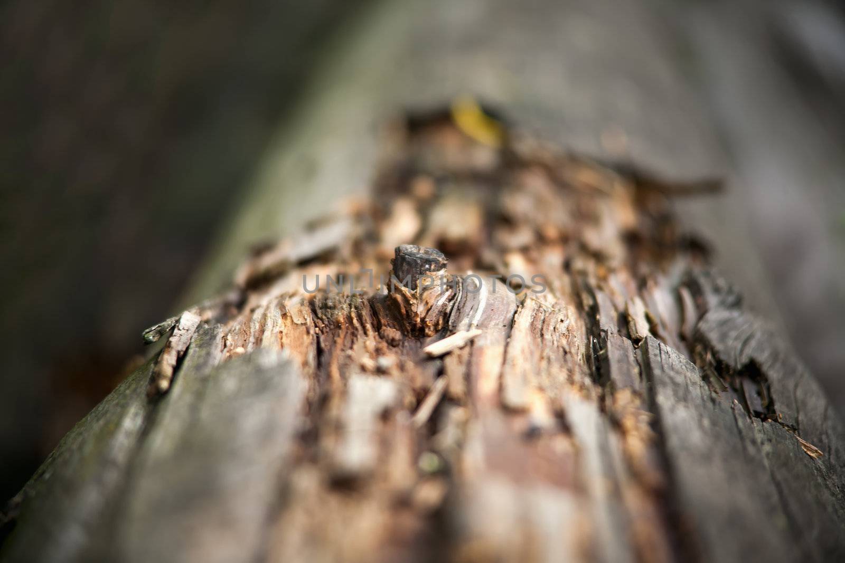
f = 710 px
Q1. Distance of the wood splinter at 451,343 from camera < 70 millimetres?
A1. no

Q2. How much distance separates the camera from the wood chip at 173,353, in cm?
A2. 16 centimetres

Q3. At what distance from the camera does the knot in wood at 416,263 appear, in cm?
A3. 17 centimetres

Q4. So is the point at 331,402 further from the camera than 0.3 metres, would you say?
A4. no

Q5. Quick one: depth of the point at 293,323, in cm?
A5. 18 centimetres

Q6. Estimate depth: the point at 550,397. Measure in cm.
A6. 15 centimetres

